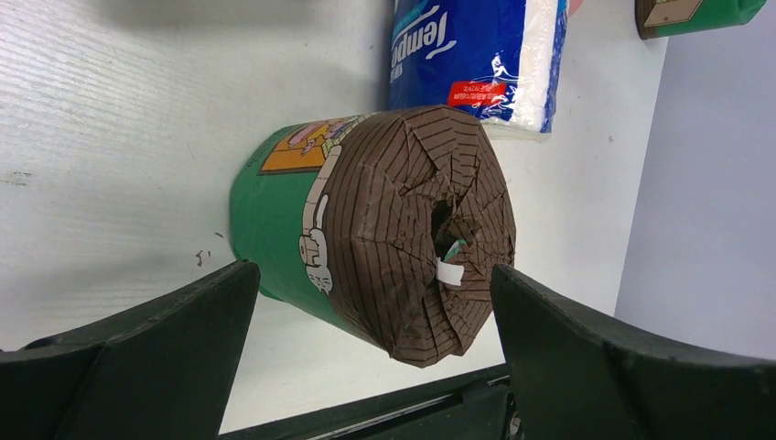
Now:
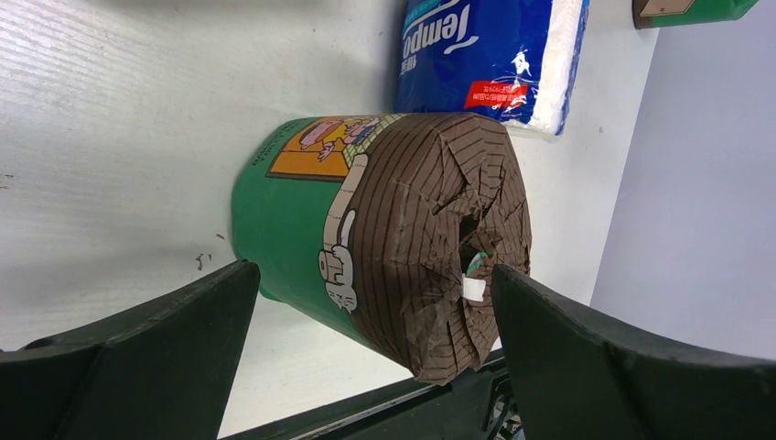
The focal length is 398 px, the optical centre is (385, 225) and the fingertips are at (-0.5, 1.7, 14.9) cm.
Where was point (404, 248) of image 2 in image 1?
[370, 225]
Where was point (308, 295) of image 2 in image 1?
[296, 284]
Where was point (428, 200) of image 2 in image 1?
[394, 181]
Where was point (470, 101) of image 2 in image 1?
[452, 101]
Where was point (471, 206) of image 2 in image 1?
[443, 191]
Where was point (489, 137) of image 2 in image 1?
[459, 128]
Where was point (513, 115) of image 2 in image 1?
[494, 112]
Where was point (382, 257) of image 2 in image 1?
[350, 233]
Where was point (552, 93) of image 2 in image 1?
[532, 91]
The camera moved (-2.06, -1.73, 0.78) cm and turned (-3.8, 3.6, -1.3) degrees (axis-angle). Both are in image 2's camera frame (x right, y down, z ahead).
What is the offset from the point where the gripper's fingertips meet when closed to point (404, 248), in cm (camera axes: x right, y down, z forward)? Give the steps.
Match in image 1: (370, 225)
Lens distortion: small
Without the rotation = (370, 225) rotated by (3.8, -3.6, 1.3) degrees = (345, 198)
Disparity in x = 345 - 404 = -59 px
Pixels from centre = 345 - 385 = -40 px
Depth = (focal length · move right - pixels from centre · move ahead) / disparity = (398 · (-2.06) - (-40) · 0.78) / (-59) = (-819.88 - (-31.2)) / (-59) = -788.68 / (-59) = 13.4 cm
Right of the camera = (x - centre x) · depth / focal length = (404 - 385) · 13.4 / 398 = 0.6 cm
Down from the camera = (y - centre y) · depth / focal length = (248 - 225) · 13.4 / 398 = 0.8 cm
Offset = (right, down, depth) - fingertips = (0.6, 0.8, 13.4) - (-0.5, 1.7, 14.9) = (1.1, -0.9, -1.5) cm
Between the fingers? maybe
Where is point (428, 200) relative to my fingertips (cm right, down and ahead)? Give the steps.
Match in image 1: (394, 181)
Lens distortion: small
Without the rotation = (394, 181) rotated by (3.8, -3.6, 1.3) degrees = (370, 154)
Disparity in x = 370 - 428 = -58 px
Pixels from centre = 370 - 385 = -15 px
Depth = (focal length · move right - pixels from centre · move ahead) / disparity = (398 · (-2.06) - (-15) · 0.78) / (-58) = (-819.88 - (-11.7)) / (-58) = -808.18 / (-58) = 13.9 cm
Right of the camera = (x - centre x) · depth / focal length = (428 - 385) · 13.9 / 398 = 1.5 cm
Down from the camera = (y - centre y) · depth / focal length = (200 - 225) · 13.9 / 398 = -0.9 cm
Offset = (right, down, depth) - fingertips = (1.5, -0.9, 13.9) - (-0.5, 1.7, 14.9) = (2.0, -2.6, -1.0) cm
Between the fingers? no
